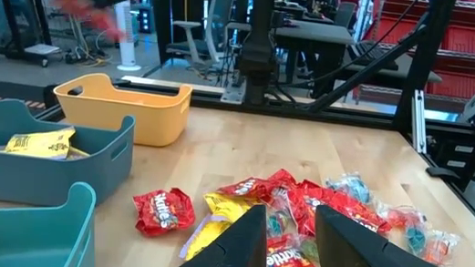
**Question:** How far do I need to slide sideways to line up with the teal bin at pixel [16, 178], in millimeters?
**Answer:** From here, 285 mm left.

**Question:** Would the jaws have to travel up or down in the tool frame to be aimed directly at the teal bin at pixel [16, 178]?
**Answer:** Go down.

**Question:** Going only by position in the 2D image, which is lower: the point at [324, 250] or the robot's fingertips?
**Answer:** In the 2D image, the point at [324, 250] appears lower than the robot's fingertips.

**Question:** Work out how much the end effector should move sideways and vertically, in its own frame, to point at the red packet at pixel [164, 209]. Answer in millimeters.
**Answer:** Move 136 mm left and 112 mm down.

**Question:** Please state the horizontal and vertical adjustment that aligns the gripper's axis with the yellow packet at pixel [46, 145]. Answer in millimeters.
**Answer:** Shift 312 mm left and 53 mm down.

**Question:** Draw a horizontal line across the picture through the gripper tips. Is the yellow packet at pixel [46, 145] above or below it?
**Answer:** The yellow packet at pixel [46, 145] appears above the gripper tips in the picture.

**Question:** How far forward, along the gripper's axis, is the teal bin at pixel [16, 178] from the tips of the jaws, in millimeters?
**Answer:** 196 mm from the fingertips.

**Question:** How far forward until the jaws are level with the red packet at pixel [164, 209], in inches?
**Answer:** The red packet at pixel [164, 209]: 8.5 in.

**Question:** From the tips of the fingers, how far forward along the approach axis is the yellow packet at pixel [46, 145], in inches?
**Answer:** Roughly 11.2 in.

